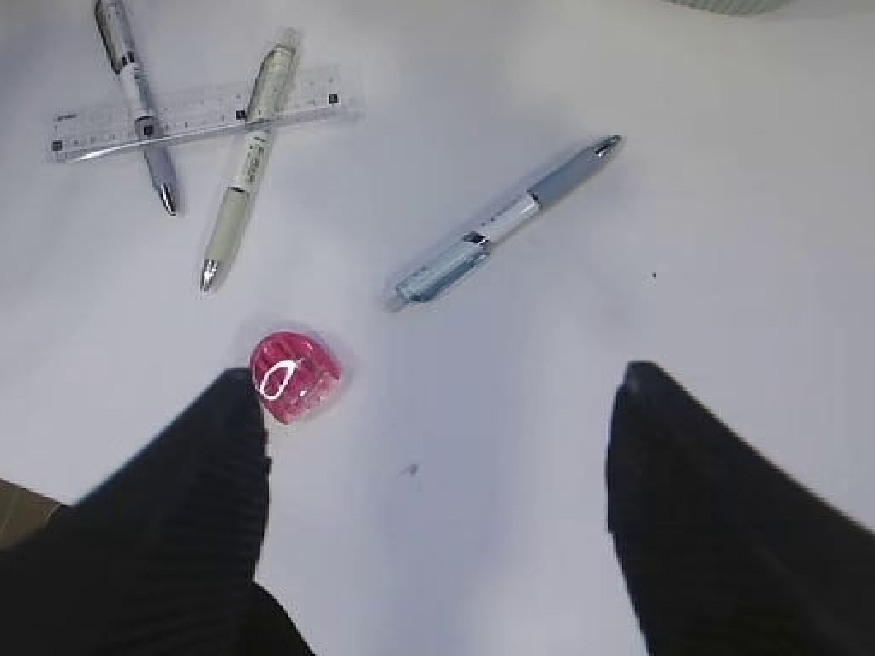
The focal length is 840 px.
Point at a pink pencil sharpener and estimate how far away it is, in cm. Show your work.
Position in the image: (297, 377)
Edge pixels: (266, 336), (318, 406)
Apparent size = √((318 − 266)² + (406 − 336)²) = 87 px
Real size ≈ 4.2 cm
Distance = focal length × real size / apparent size = 840 × 4.2 / 87 = 40.6 cm
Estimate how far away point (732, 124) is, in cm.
43.3
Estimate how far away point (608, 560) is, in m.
0.391
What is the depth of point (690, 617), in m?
0.089
